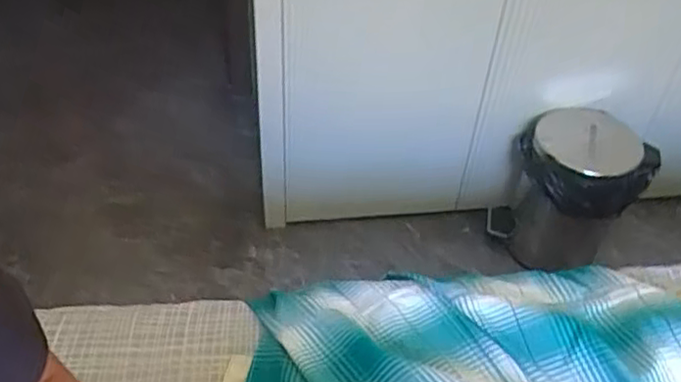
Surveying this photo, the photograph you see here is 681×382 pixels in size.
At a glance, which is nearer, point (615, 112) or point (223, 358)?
point (223, 358)

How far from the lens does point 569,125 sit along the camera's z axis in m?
1.33

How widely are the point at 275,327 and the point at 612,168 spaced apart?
85.0 centimetres

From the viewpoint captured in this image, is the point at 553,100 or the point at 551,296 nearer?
the point at 551,296

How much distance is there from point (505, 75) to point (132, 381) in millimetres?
884

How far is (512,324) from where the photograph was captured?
73.7 centimetres

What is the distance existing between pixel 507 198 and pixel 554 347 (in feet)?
2.65

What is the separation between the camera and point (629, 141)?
1.27m

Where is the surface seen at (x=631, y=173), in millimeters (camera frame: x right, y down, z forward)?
(575, -34, 1272)

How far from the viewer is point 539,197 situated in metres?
1.34

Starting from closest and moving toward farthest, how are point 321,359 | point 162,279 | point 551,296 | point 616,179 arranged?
point 321,359 < point 551,296 < point 616,179 < point 162,279

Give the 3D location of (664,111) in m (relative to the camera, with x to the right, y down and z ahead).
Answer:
(0.705, -0.173, 1.400)

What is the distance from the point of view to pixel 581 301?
79.2 centimetres

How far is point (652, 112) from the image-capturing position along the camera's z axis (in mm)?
1396

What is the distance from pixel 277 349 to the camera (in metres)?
0.71

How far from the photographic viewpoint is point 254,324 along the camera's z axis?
740mm

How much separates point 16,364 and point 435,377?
465 mm

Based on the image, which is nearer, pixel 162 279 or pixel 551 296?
pixel 551 296

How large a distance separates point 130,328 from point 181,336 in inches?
2.21

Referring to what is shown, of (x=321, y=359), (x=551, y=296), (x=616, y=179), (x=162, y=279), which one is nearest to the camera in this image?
(x=321, y=359)

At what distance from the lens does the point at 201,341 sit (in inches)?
28.44

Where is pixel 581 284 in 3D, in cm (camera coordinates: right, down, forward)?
(30.3, 11.8, 81.1)

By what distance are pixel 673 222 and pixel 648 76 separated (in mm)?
434
